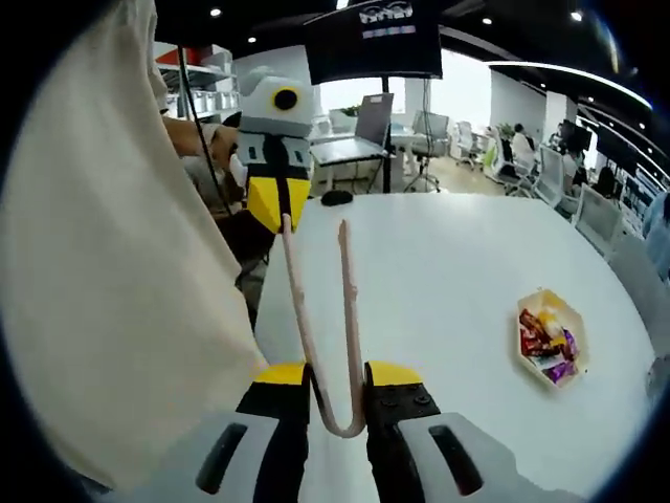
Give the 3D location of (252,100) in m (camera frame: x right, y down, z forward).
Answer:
(-0.086, -0.158, 0.167)

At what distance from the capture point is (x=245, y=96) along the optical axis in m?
0.167

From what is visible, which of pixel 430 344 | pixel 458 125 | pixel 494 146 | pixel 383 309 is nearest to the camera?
pixel 430 344

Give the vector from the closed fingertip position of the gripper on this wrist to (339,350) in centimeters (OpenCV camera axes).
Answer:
(-1.0, 7.9, 17.9)

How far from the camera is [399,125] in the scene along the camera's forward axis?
208.6 centimetres

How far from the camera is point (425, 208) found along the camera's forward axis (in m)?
0.629

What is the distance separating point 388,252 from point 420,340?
21.8 cm

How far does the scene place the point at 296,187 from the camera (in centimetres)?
16.5

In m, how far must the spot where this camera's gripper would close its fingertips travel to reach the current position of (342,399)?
0.176

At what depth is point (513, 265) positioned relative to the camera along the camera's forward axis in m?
0.411

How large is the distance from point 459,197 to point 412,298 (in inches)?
20.64

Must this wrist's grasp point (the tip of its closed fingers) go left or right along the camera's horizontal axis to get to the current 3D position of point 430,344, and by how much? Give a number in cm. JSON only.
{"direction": "right", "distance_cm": 12.8}

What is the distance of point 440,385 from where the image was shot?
0.247 metres

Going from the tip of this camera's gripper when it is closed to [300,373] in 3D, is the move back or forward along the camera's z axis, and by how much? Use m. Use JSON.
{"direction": "back", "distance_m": 0.037}

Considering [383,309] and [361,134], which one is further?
[361,134]

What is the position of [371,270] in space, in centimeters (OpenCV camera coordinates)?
(6.3, 2.3, 43.3)

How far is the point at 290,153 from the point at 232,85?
11.721ft

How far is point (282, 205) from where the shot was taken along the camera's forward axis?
0.159 meters

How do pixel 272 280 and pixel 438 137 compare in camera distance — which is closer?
pixel 272 280

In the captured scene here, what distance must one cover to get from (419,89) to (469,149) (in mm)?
1674

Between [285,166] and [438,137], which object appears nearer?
[285,166]

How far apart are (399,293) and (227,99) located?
2.977 meters

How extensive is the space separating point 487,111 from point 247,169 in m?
5.880

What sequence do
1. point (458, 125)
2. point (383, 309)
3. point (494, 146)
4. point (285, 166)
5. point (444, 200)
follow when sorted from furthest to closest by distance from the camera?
point (458, 125)
point (494, 146)
point (444, 200)
point (383, 309)
point (285, 166)

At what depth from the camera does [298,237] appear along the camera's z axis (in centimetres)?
53.9

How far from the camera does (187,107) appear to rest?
1.232 meters

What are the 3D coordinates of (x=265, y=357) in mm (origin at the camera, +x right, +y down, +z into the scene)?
(-111, 149, 299)
